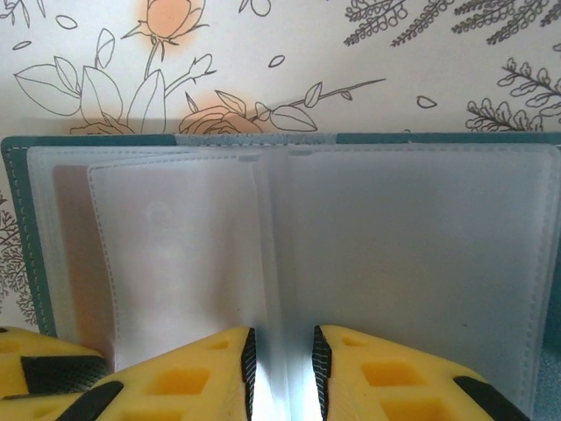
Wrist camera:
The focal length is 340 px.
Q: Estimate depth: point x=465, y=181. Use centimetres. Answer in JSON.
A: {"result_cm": 7.0}
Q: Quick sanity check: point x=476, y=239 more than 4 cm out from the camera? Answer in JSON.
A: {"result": true}
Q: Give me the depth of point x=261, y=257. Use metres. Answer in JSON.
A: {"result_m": 0.084}
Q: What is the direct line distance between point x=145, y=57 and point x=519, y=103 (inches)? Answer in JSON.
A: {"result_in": 3.6}
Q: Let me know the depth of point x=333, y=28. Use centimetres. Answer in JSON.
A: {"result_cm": 7.7}
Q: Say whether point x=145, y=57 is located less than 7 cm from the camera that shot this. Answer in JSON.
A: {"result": false}
